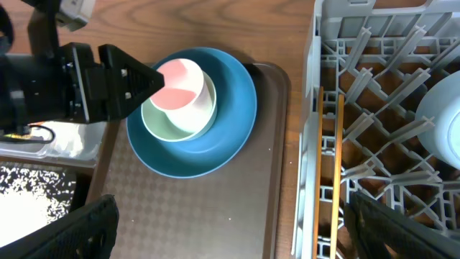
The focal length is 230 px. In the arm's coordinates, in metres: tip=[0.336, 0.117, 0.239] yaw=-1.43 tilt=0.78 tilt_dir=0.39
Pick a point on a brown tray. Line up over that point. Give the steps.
Brown tray: pixel (203, 216)
Spot straight below the gripper: (270, 209)
Gap right in the image ~ -0.096 m
Gap up in the image ~ -0.011 m
Image right, in the arm's axes = (cos(yaw), sin(yaw)) = (cos(-1.43), sin(-1.43)) = (0.140, -0.990)
Image up, in the arm's axes = (-sin(yaw), cos(yaw)) = (0.990, 0.140)
Move = gap right * image right + gap up * image up = -0.096 * (0.140, -0.990) + (-0.011) * (0.990, 0.140) = (-0.024, 0.093) m
New position = tip + move = (0.336, 0.117) + (-0.024, 0.093) = (0.312, 0.210) m
Distance to move = sqrt((-0.024)**2 + 0.093**2) = 0.096 m
Lined up already (within 0.02 m)? 0.096 >= 0.02, so no
